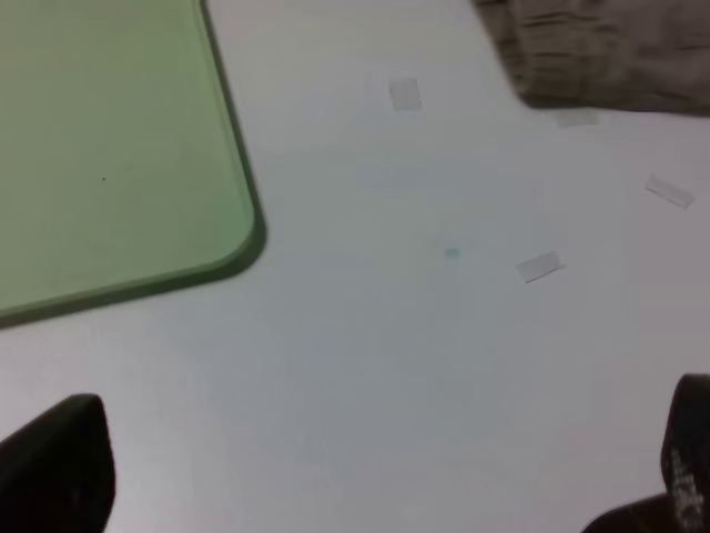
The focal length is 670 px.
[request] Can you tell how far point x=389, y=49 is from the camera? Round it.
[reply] 49 cm, roughly.
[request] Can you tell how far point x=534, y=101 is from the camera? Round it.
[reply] 47 cm, roughly.
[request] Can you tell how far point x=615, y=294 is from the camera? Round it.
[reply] 40 cm, roughly.
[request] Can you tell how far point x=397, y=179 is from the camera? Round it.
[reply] 43 cm, roughly.
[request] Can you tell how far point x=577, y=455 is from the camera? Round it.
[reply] 35 cm, roughly.
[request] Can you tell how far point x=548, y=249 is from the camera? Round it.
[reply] 41 cm, roughly.
